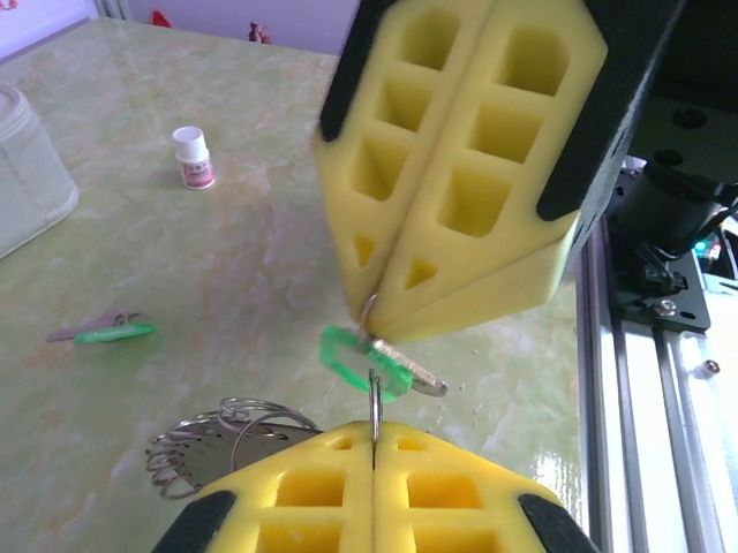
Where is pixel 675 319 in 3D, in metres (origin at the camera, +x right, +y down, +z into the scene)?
(0.227, 0.032, 0.333)

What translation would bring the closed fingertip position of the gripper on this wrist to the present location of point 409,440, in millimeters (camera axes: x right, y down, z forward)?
(6, 0, -14)

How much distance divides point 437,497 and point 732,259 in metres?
0.445

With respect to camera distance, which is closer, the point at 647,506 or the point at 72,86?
the point at 647,506

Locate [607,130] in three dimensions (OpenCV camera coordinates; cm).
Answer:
(3.4, -2.1, 6.5)

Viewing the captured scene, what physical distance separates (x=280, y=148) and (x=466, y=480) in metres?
0.451

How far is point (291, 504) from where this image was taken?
0.073 metres

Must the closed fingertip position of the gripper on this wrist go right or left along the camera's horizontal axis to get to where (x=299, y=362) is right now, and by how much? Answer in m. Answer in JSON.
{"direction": "left", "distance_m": 0.048}

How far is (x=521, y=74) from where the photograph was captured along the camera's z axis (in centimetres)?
7.6

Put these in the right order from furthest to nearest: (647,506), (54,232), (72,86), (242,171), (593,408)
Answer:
(72,86) → (242,171) → (54,232) → (593,408) → (647,506)

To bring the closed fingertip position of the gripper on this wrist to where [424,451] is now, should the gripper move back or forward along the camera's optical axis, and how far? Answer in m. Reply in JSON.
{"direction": "back", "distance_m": 0.018}

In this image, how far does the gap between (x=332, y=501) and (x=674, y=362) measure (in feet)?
1.097

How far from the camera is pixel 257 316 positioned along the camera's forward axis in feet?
1.080

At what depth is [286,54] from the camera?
63.0cm

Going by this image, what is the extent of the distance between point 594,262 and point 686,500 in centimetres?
18.7

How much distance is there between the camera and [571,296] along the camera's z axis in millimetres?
357

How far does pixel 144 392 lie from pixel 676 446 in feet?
1.101

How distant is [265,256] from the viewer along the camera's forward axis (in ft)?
1.212

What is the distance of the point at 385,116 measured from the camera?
0.280 ft

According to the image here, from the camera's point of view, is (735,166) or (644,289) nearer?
(735,166)

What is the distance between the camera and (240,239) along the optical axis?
0.381 m

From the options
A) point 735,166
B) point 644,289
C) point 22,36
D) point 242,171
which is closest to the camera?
point 735,166

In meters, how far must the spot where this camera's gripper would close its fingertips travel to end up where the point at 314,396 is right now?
0.203

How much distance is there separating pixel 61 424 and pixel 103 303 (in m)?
0.093

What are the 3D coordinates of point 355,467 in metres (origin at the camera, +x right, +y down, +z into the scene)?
(-0.002, 0.030, 0.072)

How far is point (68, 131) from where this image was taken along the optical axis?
0.476 m

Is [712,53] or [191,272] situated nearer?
[712,53]
